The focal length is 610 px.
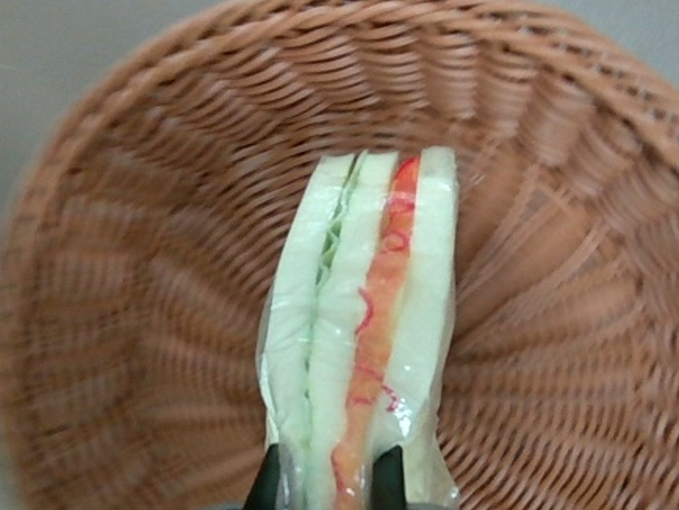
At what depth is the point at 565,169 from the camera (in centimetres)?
21.7

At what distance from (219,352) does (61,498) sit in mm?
86

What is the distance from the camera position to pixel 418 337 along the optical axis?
0.162 m

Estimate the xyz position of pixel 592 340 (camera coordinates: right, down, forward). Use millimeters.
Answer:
(100, 34, 231)

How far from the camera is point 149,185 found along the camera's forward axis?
244mm

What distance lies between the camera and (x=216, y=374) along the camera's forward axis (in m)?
0.268

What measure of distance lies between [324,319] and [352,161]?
0.192 ft

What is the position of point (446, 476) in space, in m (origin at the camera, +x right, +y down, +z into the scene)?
(0.031, 0.064, 0.171)

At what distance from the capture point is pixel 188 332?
0.268 metres

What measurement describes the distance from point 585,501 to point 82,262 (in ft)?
0.741

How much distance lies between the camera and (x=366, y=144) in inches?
9.35

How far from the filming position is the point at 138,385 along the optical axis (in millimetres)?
273

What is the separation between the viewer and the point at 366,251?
17.5 centimetres

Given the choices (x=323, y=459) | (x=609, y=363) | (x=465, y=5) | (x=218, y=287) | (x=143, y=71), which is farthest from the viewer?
(x=218, y=287)

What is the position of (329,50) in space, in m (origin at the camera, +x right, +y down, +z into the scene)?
(-0.003, -0.068, 0.208)

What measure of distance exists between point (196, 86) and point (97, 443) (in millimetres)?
156

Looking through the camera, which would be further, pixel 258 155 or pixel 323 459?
pixel 258 155

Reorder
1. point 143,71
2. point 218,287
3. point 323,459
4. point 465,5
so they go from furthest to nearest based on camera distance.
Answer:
point 218,287
point 143,71
point 465,5
point 323,459

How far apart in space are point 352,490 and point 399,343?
0.130 ft

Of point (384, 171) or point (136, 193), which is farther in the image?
point (136, 193)

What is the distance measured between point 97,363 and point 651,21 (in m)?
0.261

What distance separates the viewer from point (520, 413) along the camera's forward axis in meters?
0.243

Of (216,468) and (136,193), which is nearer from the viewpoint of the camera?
(136,193)
